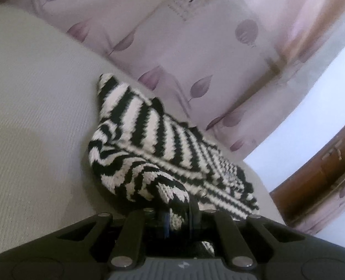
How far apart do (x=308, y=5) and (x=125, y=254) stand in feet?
2.556

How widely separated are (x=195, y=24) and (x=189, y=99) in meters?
0.247

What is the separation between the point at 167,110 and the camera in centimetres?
57.4

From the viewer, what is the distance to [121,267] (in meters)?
0.054

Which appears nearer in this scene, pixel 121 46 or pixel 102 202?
pixel 102 202

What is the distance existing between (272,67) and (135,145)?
0.562m

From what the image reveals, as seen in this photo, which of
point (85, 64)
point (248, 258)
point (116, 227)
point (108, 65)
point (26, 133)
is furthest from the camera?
point (108, 65)

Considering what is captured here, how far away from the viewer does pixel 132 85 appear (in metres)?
0.513

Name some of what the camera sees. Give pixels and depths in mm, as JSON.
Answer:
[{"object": "leaf-print curtain", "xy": [185, 51], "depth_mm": 545}]

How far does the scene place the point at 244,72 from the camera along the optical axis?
2.016 ft

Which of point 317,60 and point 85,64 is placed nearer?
point 85,64

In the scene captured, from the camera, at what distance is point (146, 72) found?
56.9 centimetres

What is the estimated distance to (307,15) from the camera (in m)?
0.479

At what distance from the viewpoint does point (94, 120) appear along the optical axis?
1.029 ft

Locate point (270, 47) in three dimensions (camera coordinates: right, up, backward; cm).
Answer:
(31.2, 30.9, -56.2)

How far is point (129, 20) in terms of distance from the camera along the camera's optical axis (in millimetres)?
460

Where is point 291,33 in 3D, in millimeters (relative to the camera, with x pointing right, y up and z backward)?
(387, 365, -531)

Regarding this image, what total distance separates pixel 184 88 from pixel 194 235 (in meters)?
0.570
